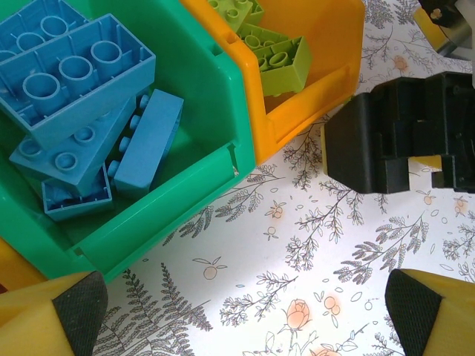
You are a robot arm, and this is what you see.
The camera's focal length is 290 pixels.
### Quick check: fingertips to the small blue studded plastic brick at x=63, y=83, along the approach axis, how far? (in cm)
6.3

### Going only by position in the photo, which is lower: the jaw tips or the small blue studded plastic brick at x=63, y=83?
the jaw tips

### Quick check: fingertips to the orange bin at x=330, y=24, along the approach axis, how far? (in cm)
17.3

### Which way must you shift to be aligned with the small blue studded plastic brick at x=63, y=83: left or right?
left

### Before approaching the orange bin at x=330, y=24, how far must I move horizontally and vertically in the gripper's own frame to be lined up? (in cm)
6.5 right / 8.2 up

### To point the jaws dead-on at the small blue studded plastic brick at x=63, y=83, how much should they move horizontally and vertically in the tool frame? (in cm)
8.1 left / 5.4 up

